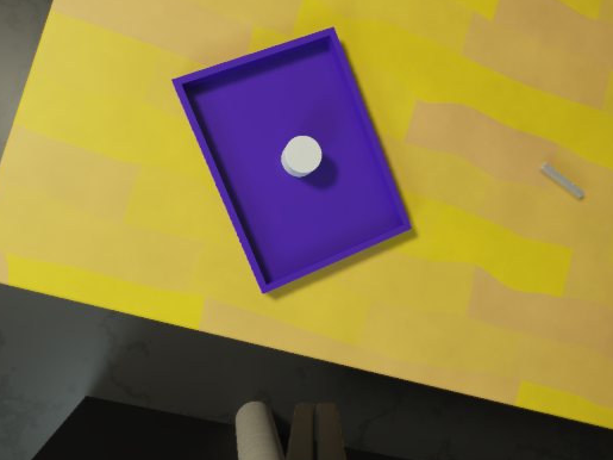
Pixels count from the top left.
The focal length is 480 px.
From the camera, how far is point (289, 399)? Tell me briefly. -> Roughly 1178 millimetres.
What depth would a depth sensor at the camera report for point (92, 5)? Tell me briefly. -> Depth: 398 millimetres.
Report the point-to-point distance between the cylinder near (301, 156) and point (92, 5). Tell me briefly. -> My estimate is 207 millimetres.
